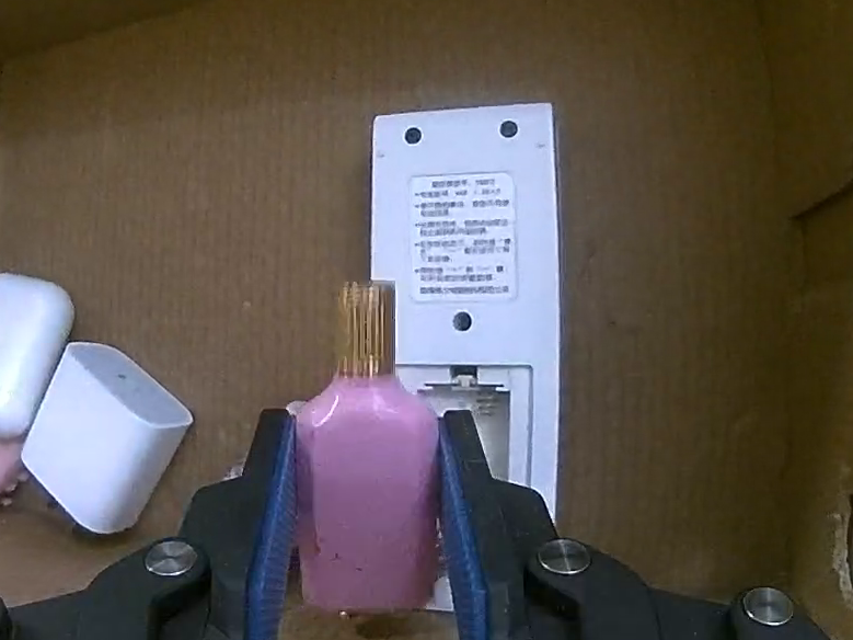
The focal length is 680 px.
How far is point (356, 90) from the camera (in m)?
0.187
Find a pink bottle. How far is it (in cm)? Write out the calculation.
Location: (369, 489)
Edge pixels: (297, 449), (438, 447)
Size in the image = sqrt((438 - 297)**2 + (449 - 447)**2) = 141 px
Real size ~ 2.4 cm
Depth = focal length * real size / size in the image = 680 * 2.4 / 141 = 11.6 cm
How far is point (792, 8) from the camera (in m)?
0.128
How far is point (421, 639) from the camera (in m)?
0.134
